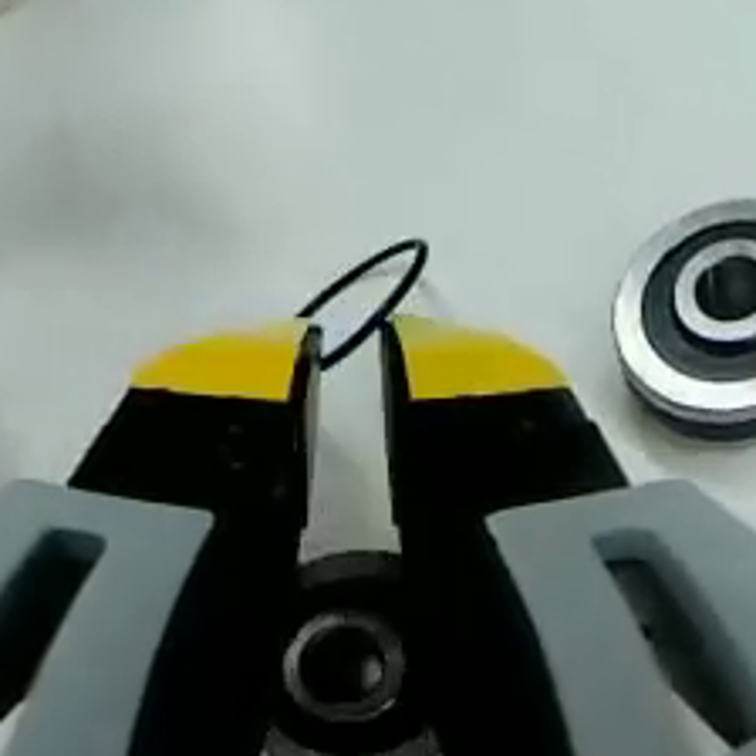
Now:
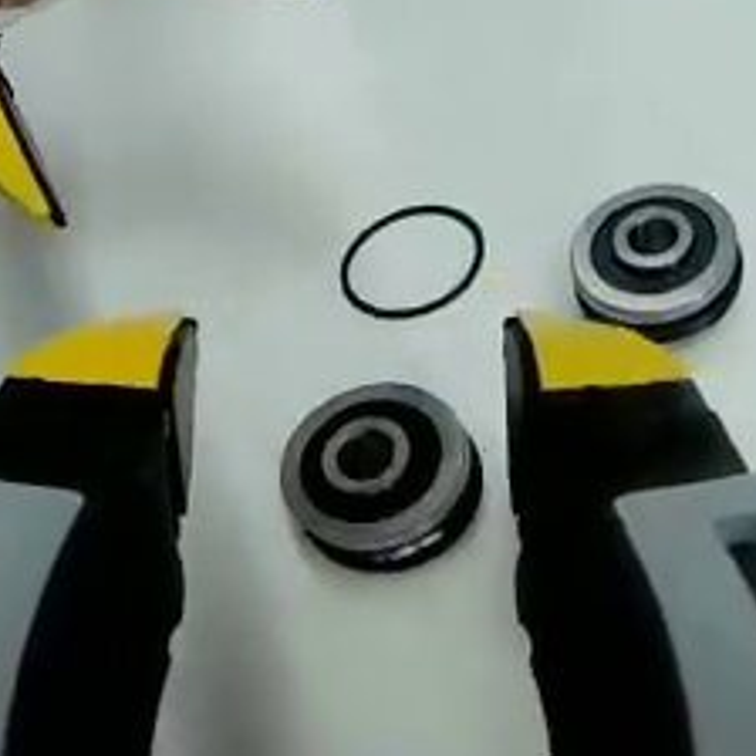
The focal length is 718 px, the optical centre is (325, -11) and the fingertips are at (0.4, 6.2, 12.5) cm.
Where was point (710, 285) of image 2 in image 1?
out of view
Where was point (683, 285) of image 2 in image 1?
out of view
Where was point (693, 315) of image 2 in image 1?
out of view
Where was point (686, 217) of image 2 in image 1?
out of view
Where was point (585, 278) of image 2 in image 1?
[637, 363]
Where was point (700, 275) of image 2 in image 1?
out of view
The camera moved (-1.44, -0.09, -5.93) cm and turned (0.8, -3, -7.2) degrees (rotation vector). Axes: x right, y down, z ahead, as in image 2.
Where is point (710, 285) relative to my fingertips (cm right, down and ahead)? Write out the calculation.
Match in image 1: out of view, so can't triangulate
Estimated depth ≈ 13.5 cm
Right of the camera ≈ 8.6 cm
Down from the camera ≈ 6.7 cm
Offset = (right, down, depth) − fingertips = (8.6, 6.7, 13.5) − (0.4, 6.2, 12.5) = (8.2, 0.5, 1.0) cm
Between the fingers? no
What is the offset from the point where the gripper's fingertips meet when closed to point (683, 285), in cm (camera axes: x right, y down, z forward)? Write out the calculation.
Match in image 1: out of view, so can't triangulate
Estimated depth ≈ 13.7 cm
Right of the camera ≈ 8.0 cm
Down from the camera ≈ 6.6 cm
Offset = (right, down, depth) − fingertips = (8.0, 6.6, 13.7) − (0.4, 6.2, 12.5) = (7.6, 0.4, 1.2) cm
Between the fingers? no
